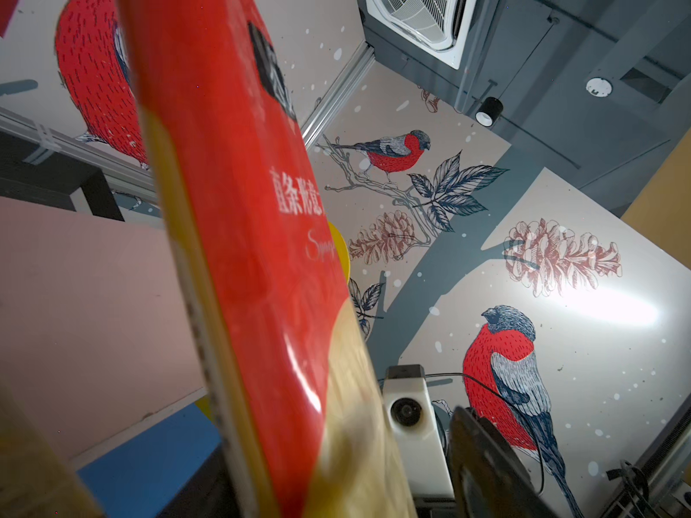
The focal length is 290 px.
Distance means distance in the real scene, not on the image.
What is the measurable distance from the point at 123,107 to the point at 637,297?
0.99 metres

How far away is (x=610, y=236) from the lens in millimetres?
609

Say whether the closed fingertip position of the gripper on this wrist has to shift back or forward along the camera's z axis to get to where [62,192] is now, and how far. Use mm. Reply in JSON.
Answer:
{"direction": "forward", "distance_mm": 279}

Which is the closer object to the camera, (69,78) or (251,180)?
(251,180)

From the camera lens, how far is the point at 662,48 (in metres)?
1.58

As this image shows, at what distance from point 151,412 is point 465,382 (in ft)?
2.11

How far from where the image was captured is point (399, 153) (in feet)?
2.33

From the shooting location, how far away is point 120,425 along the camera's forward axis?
0.15 meters

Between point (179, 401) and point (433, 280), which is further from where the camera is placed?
point (433, 280)

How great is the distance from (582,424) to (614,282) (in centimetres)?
29.1

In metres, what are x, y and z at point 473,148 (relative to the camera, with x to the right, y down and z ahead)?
(0.302, -0.243, 0.671)

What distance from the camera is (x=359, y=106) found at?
2.443ft

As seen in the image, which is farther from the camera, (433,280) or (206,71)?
(433,280)

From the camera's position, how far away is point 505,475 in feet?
0.21

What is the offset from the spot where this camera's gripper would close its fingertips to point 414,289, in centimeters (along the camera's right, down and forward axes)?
(16.1, 1.7, 59.1)

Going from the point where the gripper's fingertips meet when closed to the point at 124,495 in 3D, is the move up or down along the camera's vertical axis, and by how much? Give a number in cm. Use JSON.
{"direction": "down", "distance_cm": 21.9}

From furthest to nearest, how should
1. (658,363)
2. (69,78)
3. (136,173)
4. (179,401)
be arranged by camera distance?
(658,363) → (136,173) → (69,78) → (179,401)

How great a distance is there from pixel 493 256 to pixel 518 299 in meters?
0.10

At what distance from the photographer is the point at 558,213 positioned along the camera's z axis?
62.9 centimetres

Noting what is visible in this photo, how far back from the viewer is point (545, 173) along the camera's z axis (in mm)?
637

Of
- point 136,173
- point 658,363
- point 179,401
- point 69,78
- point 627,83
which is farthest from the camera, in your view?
point 627,83

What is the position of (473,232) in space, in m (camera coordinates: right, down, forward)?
(0.295, -0.058, 0.664)

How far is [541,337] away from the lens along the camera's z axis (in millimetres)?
631

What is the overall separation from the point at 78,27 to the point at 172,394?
1.314ft

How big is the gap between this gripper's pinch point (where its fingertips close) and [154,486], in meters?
0.45

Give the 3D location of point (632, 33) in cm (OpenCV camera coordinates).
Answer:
(154.5, -113.5, 149.4)

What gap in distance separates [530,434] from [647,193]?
137.9 cm
